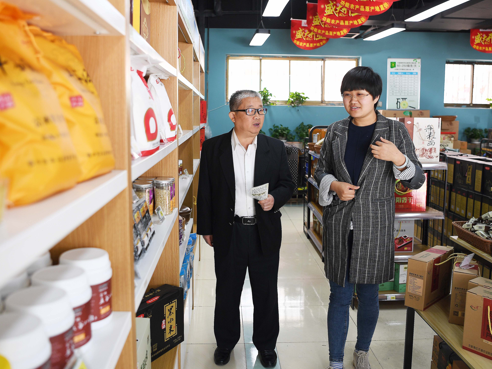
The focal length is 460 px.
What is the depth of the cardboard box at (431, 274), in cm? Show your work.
Endpoints: (428, 248), (428, 306)
Physical size ≈ 32.8 cm
Size in the image = 306 - 248 = 58 px
Depth = focal length · physical size / size in the image = 460 · 32.8 / 58 = 260.1 cm
